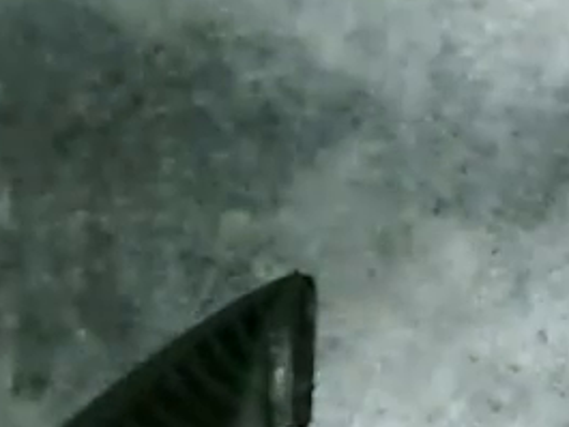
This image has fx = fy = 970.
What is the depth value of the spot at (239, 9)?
131 millimeters
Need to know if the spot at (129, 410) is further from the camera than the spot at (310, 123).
no
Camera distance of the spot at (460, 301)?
136 millimeters
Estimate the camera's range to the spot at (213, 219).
133 millimeters
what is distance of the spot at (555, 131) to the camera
135 millimeters
